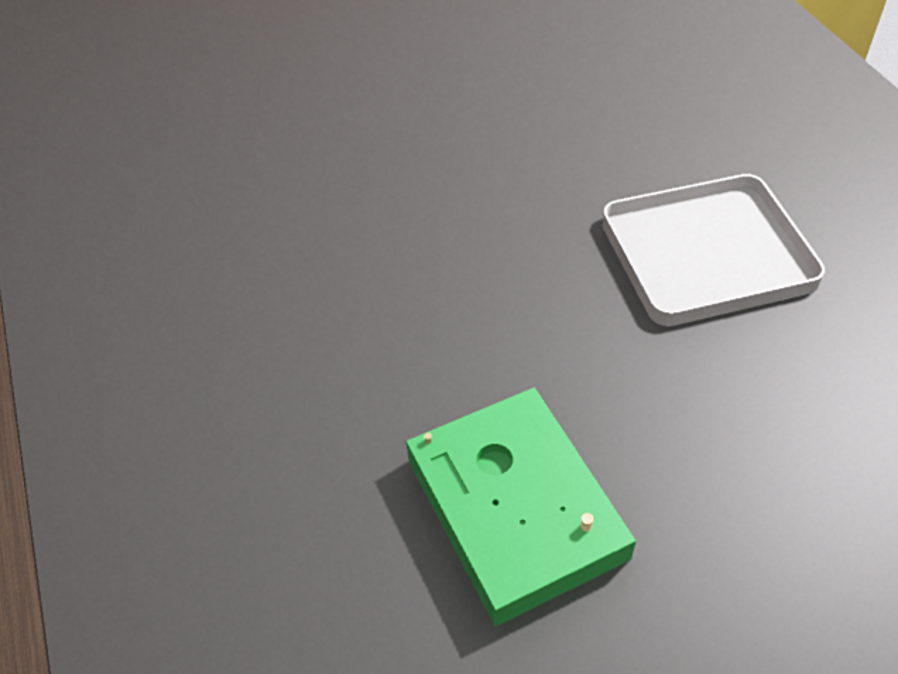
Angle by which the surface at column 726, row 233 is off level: 0 degrees
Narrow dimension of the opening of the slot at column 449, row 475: 1.4 centimetres
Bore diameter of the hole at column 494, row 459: 2.8 centimetres
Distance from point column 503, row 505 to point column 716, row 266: 33.4 centimetres
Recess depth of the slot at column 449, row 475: 0.3 centimetres
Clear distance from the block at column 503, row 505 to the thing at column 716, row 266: 14.5 centimetres
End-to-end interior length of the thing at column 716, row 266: 16.4 centimetres
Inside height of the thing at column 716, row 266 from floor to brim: 1.6 centimetres
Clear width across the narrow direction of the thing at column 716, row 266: 14.5 centimetres
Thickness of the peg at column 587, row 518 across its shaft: 0.8 centimetres
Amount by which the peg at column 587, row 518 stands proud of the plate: 1.2 centimetres
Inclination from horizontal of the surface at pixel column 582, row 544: 0 degrees
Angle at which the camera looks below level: 51 degrees
